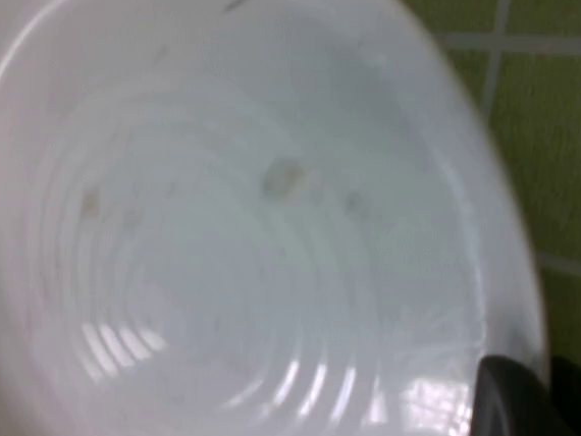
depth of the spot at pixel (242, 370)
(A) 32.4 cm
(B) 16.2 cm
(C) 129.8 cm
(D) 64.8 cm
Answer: B
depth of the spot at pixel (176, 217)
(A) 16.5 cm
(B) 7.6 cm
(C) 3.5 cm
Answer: A
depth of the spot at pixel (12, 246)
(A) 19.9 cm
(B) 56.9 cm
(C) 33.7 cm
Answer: A
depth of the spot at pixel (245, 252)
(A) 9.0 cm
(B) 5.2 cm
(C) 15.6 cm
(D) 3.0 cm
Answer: C
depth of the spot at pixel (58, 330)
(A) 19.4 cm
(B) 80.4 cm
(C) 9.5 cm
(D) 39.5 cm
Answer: A
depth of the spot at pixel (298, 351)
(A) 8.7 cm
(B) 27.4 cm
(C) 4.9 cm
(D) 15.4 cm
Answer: D
